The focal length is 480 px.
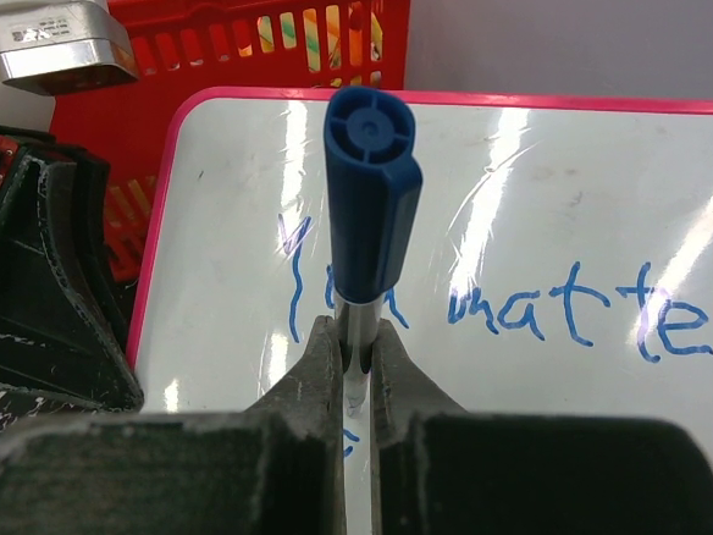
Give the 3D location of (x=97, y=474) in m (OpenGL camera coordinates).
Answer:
(-0.018, -0.014, -0.032)

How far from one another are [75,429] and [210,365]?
194 millimetres

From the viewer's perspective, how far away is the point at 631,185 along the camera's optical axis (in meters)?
0.20

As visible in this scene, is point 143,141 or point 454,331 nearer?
point 454,331

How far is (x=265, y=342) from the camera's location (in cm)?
21.8

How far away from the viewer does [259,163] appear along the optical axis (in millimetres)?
234

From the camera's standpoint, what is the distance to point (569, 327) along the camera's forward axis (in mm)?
193

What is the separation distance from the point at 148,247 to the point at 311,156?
0.09 m

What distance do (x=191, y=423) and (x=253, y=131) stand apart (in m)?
0.22

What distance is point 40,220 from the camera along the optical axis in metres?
0.19

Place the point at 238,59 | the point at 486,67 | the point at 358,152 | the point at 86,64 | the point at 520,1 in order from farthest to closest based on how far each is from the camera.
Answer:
the point at 486,67, the point at 520,1, the point at 238,59, the point at 86,64, the point at 358,152

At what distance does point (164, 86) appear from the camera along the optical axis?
33.0cm

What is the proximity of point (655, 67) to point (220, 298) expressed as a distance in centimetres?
49.7

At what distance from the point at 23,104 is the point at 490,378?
0.726ft

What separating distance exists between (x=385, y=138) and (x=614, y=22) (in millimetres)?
532

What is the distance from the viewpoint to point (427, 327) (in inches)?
8.08

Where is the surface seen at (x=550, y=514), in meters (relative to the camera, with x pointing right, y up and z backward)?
(0.012, -0.016, -0.030)

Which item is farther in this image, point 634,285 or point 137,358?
point 137,358

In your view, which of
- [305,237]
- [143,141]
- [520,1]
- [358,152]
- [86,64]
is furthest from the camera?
[520,1]

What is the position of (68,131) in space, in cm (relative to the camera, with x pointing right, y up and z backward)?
(-20.3, 9.6, -33.8)

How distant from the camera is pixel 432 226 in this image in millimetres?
212

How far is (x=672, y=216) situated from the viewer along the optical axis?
191 mm

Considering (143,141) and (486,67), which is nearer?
(143,141)
